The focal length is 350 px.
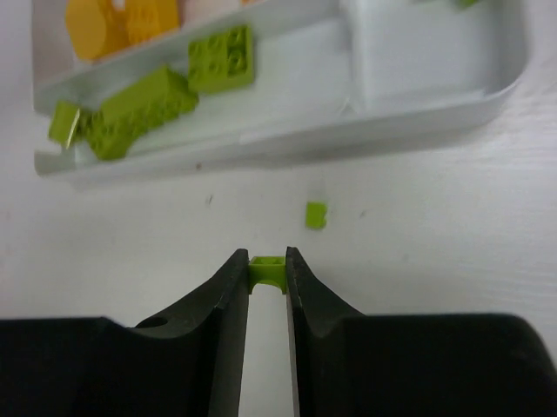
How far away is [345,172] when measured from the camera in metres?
0.205

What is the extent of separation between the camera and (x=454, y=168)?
0.591ft

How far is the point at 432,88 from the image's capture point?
18.4cm

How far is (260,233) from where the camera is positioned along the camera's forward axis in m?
0.229

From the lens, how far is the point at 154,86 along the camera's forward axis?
22.5 centimetres

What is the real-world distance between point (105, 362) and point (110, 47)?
0.274m

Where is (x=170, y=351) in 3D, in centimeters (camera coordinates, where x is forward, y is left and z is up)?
(5.3, 1.7, -2.2)

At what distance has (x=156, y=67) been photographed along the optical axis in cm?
25.8

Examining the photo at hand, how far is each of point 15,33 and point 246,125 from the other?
1.010ft

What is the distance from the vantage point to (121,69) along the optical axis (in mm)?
260

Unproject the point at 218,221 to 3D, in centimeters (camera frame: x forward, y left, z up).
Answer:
(24.3, 4.3, -0.8)

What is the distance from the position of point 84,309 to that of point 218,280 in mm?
259

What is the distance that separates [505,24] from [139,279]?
0.289 m

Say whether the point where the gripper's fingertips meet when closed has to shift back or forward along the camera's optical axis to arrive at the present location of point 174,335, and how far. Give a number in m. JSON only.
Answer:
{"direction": "back", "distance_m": 0.091}

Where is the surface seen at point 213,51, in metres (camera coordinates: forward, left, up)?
(0.218, 0.042, 0.102)

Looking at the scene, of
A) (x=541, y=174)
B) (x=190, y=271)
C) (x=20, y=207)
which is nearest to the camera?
(x=541, y=174)

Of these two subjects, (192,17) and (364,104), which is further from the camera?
(192,17)

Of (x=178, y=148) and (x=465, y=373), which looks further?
(x=178, y=148)

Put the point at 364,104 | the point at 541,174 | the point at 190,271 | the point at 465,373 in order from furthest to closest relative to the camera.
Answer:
the point at 190,271 > the point at 364,104 > the point at 541,174 > the point at 465,373

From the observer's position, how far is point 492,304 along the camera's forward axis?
172 mm

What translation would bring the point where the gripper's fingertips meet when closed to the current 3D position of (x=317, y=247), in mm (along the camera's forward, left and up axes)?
(63, -28, -3)

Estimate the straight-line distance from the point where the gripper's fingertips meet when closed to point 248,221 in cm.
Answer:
8.6

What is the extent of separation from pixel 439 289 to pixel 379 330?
0.555 ft

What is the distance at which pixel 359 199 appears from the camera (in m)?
0.201

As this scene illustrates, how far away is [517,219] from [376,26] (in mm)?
130

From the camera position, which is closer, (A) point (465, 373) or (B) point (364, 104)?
(A) point (465, 373)

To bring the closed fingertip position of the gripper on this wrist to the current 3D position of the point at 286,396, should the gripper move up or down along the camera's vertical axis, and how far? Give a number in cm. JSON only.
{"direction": "down", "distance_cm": 10.0}
